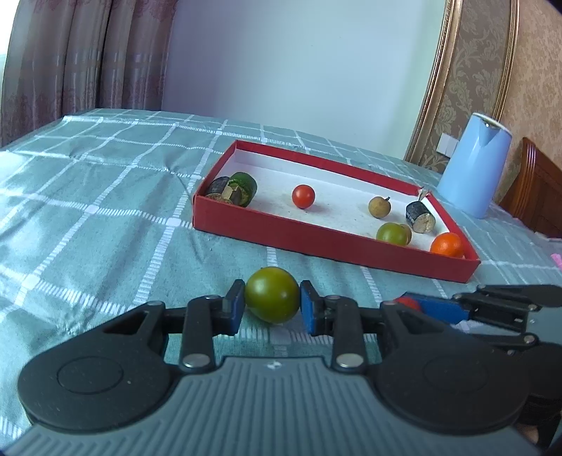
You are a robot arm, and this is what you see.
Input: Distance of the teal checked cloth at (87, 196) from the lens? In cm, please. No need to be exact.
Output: 22 cm.
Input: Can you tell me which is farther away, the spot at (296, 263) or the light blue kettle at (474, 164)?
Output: The light blue kettle at (474, 164).
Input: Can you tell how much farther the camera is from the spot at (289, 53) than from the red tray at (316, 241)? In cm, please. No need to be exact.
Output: 75 cm.
